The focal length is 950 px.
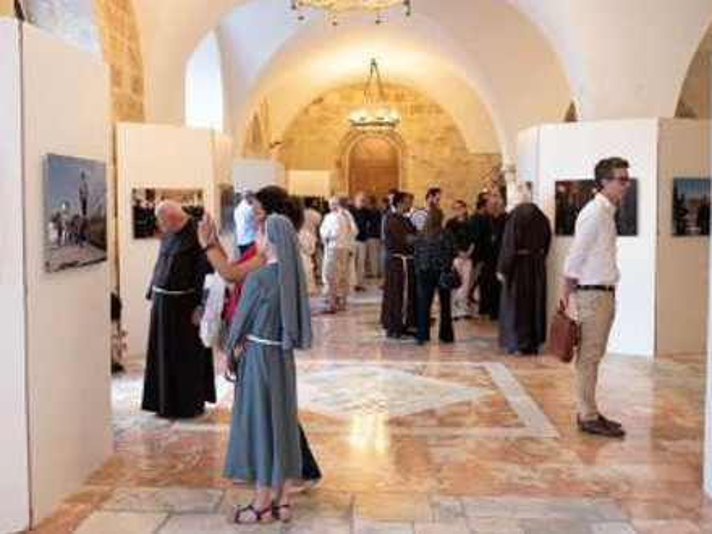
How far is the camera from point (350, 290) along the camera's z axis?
16.0m

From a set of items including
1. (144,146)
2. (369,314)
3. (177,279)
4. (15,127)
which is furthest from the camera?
(369,314)

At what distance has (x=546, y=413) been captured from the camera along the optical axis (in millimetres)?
6850

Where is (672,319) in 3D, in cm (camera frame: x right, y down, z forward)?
(307, 51, 947)

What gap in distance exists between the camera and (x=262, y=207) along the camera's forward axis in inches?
175

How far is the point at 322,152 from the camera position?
24.1 metres

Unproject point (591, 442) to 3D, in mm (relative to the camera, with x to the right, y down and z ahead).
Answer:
(1467, 1098, 6044)

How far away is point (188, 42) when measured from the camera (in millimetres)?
10699

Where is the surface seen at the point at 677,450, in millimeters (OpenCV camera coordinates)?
(1929, 1106, 5856)

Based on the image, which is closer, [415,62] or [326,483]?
[326,483]

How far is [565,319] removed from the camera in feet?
19.7

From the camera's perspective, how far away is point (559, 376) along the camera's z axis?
8287mm

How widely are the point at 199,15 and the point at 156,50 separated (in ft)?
3.03

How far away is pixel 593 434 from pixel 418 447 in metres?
1.19

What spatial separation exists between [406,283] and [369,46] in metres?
9.48

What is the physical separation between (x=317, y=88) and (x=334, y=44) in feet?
15.2

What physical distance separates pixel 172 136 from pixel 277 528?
17.4ft

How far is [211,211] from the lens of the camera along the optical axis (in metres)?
9.30

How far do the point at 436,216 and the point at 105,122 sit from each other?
4773 mm

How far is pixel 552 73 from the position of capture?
50.4ft

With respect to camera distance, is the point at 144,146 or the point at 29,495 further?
the point at 144,146

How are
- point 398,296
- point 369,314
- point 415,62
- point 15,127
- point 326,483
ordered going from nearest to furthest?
point 15,127, point 326,483, point 398,296, point 369,314, point 415,62

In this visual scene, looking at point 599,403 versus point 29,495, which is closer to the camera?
point 29,495
